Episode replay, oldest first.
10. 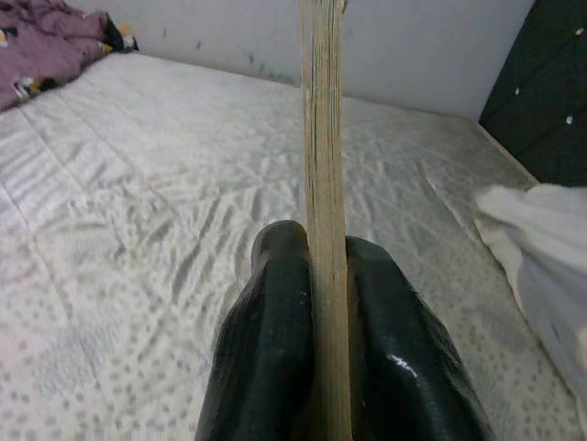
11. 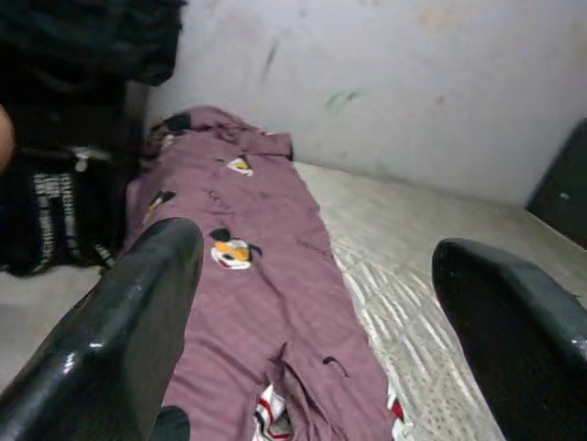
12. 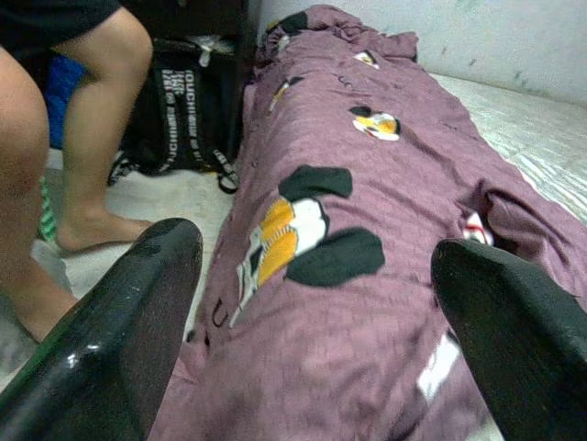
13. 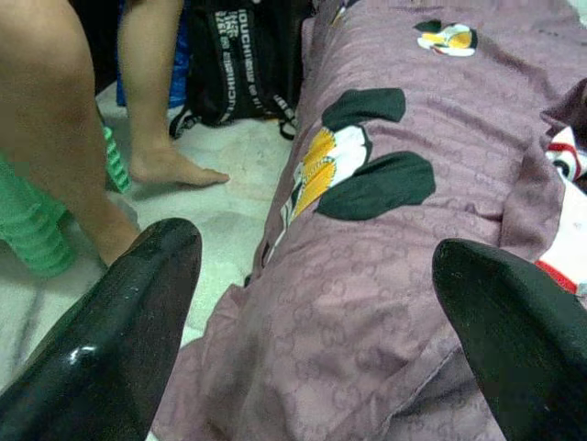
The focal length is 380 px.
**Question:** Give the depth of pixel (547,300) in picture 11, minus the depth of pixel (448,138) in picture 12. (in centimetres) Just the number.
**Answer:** -66

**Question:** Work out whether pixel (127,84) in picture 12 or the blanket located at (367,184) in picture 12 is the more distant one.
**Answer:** pixel (127,84) in picture 12

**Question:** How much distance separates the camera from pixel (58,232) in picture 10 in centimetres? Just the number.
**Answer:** 52

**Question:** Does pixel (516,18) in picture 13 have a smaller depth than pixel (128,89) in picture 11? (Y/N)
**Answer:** Y

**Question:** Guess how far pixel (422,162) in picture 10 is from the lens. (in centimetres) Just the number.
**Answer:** 96

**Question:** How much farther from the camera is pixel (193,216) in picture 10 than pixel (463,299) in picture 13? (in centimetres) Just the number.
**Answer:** 52

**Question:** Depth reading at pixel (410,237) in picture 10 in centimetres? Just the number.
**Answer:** 67

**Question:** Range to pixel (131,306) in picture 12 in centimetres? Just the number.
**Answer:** 6

